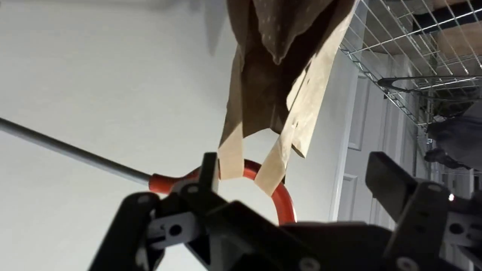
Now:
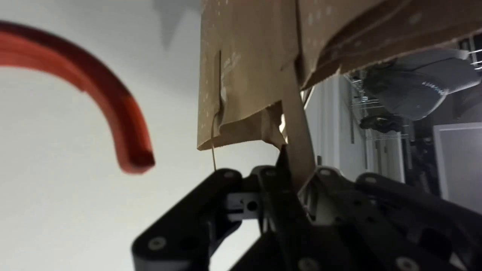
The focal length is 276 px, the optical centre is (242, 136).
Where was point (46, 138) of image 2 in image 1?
[174, 167]
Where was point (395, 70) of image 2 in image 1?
[462, 121]
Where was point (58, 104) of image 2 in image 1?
[182, 143]
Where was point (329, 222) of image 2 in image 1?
on the gripper
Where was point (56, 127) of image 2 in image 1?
[179, 159]
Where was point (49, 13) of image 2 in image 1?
[183, 80]
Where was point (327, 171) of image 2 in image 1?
on the gripper
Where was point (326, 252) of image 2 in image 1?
on the gripper
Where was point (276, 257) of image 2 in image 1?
on the gripper
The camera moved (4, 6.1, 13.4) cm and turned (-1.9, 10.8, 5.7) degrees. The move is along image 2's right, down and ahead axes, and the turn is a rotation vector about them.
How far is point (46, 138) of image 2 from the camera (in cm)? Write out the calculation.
Match in image 1: (174, 167)
Lens distortion: small
With the camera's turn undone = (174, 167) rotated by (1.9, -10.8, -5.7) degrees = (119, 169)
Shift in x = 119 − 46 = 73 px
Pixels from centre = 119 − 242 = -123 px
Depth = (focal length × move right − pixels from centre × move ahead) ÷ shift = (276 × 4 − (-123) × 13.4) ÷ 73 = (1104 − (-1648.2)) ÷ 73 = 2752.2 ÷ 73 = 37.7 cm
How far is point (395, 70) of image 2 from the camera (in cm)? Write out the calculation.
Match in image 1: (462, 121)
Lens distortion: small
With the camera's turn undone = (462, 121) rotated by (1.9, -10.8, -5.7) degrees = (385, 97)
Shift in y = 97 − 70 = 27 px
Pixels from centre = 97 − 136 = -39 px
Depth = (focal length × move down − pixels from centre × move ahead) ÷ shift = (276 × 6.1 − (-39) × 13.4) ÷ 27 = (1683.6 − (-522.6)) ÷ 27 = 2206.2 ÷ 27 = 81.7 cm
